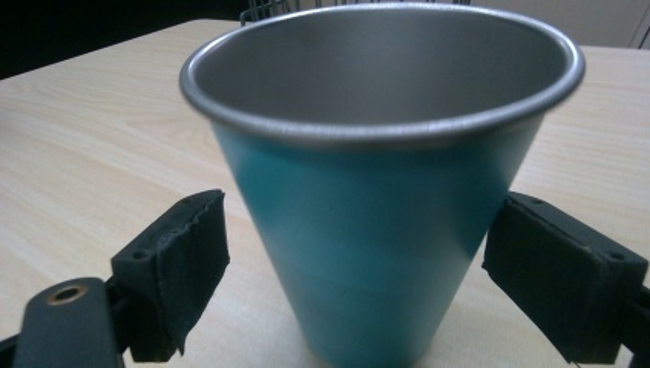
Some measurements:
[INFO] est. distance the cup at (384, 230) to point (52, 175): 0.296 metres
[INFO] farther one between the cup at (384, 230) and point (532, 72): point (532, 72)
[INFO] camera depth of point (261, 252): 0.183 metres
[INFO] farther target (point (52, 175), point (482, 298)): point (52, 175)
